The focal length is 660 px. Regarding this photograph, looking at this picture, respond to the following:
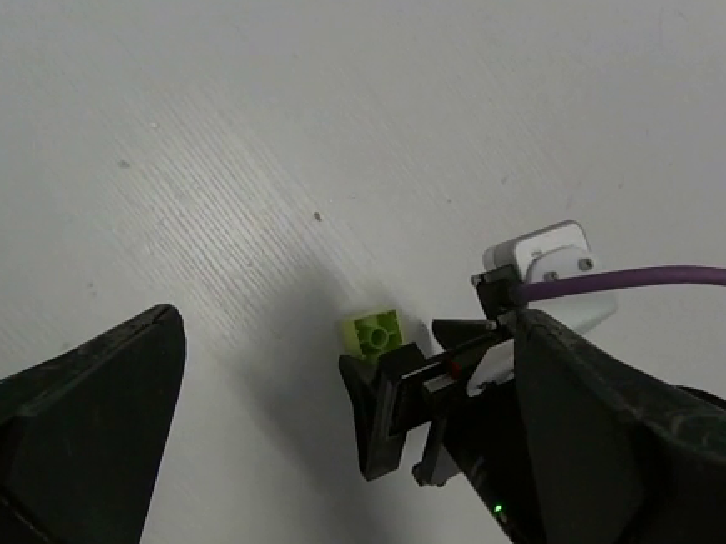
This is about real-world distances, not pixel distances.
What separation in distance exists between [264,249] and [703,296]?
401 mm

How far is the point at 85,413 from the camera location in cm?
10.0

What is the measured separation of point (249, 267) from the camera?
1.315 ft

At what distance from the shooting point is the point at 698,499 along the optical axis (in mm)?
66

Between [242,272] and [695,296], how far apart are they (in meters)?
0.402

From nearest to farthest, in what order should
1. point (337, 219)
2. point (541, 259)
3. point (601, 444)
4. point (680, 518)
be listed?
point (680, 518) → point (601, 444) → point (541, 259) → point (337, 219)

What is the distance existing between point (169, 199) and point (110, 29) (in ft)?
0.341

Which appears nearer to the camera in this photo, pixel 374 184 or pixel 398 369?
pixel 398 369

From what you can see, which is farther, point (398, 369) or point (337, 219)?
point (337, 219)

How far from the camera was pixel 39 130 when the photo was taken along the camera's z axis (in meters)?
0.355

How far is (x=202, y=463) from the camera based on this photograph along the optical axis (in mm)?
381

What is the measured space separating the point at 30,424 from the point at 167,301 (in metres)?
0.303

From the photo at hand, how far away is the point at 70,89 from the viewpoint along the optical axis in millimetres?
363

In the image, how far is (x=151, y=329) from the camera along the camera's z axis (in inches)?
5.03

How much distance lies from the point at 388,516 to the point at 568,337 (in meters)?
0.343

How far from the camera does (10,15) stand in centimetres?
35.2

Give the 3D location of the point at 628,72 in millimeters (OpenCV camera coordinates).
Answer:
(228, -171, 552)

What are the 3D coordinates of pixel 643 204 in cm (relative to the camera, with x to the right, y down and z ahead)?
(23.8, -5.7, 55.0)

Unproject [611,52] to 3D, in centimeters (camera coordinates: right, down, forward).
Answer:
(21.1, -18.7, 54.6)

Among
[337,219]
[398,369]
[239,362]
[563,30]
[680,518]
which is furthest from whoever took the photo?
[563,30]

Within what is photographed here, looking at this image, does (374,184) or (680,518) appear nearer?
(680,518)

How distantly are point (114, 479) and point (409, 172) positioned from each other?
0.365 m

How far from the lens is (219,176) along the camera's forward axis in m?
0.396
